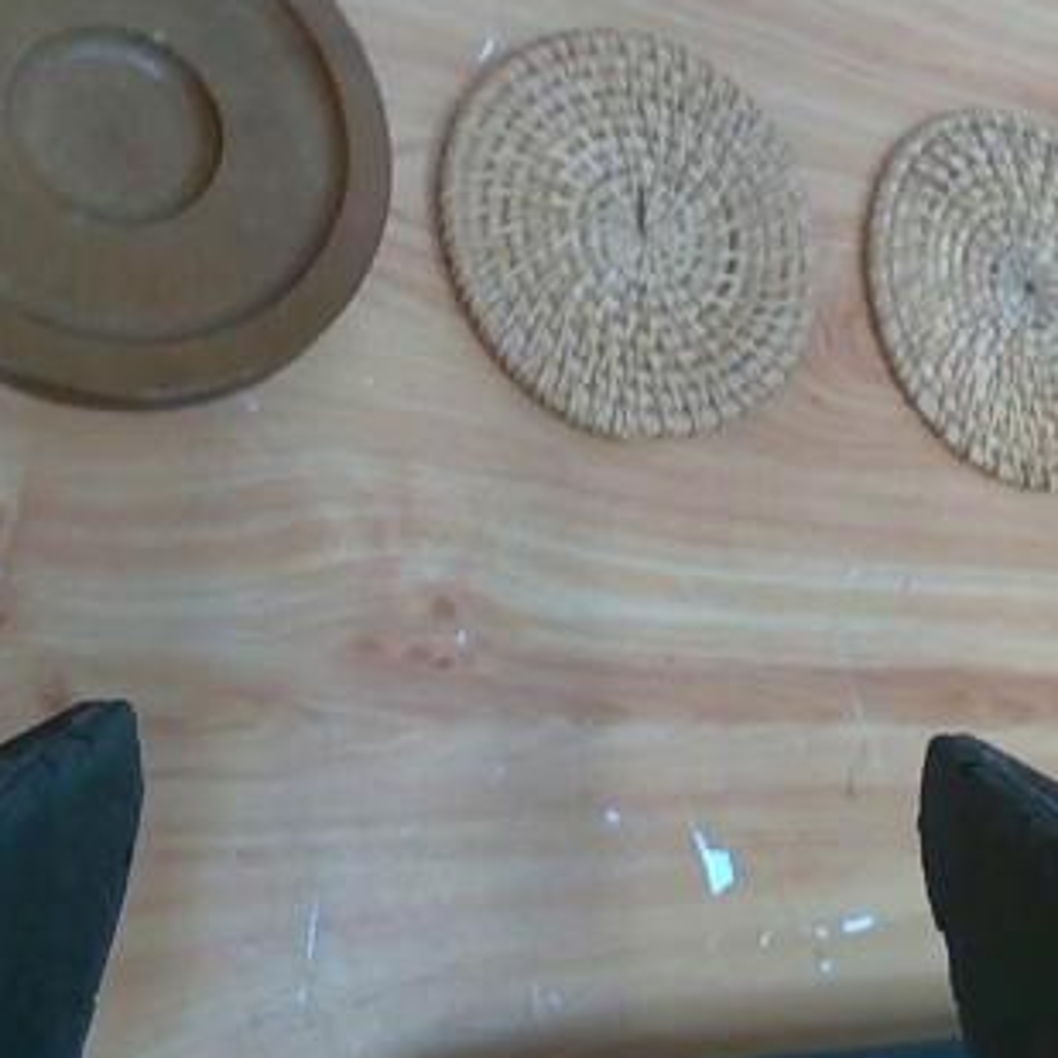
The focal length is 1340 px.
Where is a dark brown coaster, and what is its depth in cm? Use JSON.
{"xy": [94, 128], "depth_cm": 25.5}
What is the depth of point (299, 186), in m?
0.269
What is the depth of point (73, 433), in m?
0.250
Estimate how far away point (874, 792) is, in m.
0.320
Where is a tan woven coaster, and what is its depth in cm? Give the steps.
Position in the image: (621, 207)
Edges: (610, 33), (638, 436)
Size in the image = √((638 - 610)² + (436 - 33)²) = 404 px
True size ≈ 9.7 cm
Distance from the camera = focal length · true size / size in the image = 1340 · 9.7 / 404 = 32.2 cm
